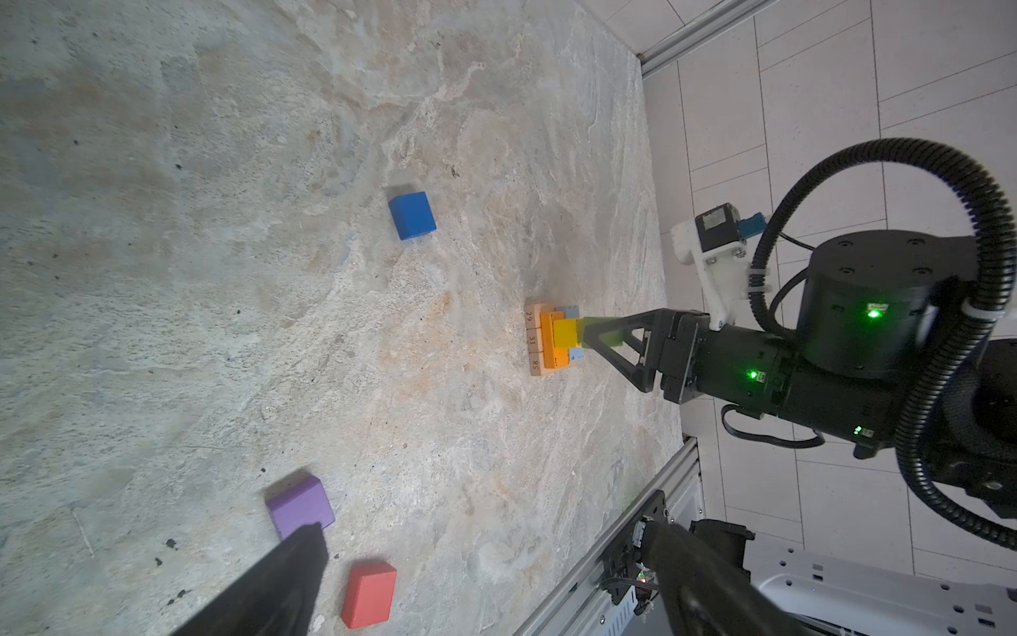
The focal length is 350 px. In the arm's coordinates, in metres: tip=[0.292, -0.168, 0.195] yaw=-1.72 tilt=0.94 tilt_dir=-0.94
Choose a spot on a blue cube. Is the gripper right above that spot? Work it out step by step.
Blue cube: pixel (411, 208)
Where the gripper would land: (282, 458)
Offset right in the image ≈ 0.076 m
Offset up in the image ≈ 0.176 m
Image right, in the arm's axes = (cos(yaw), sin(yaw)) = (cos(-1.72), sin(-1.72)) = (-0.149, -0.989)
Image up, in the arm's axes = (-sin(yaw), cos(yaw)) = (0.989, -0.149)
Move = offset right · image right + offset up · image up = 0.076 · (-0.149, -0.989) + 0.176 · (0.989, -0.149) = (0.163, -0.101) m
Goal = tip + move = (0.292, -0.168) + (0.163, -0.101) = (0.455, -0.269) m
Length of the move = √(0.163² + (-0.101)²) = 0.192 m
Lined up (within 0.02 m)? 0.192 ≥ 0.02, so no
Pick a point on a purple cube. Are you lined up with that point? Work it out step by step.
Purple cube: pixel (302, 506)
Where the gripper would land: (282, 458)
Offset right in the image ≈ 0.009 m
Offset up in the image ≈ -0.026 m
Image right, in the arm's axes = (cos(yaw), sin(yaw)) = (cos(-1.72), sin(-1.72)) = (-0.149, -0.989)
Image up, in the arm's axes = (-sin(yaw), cos(yaw)) = (0.989, -0.149)
Move = offset right · image right + offset up · image up = 0.009 · (-0.149, -0.989) + (-0.026) · (0.989, -0.149) = (-0.027, -0.005) m
Goal = tip + move = (0.292, -0.168) + (-0.027, -0.005) = (0.265, -0.173) m
Length of the move = √((-0.027)² + (-0.005)²) = 0.027 m
Lined up (within 0.02 m)? 0.027 ≥ 0.02, so no
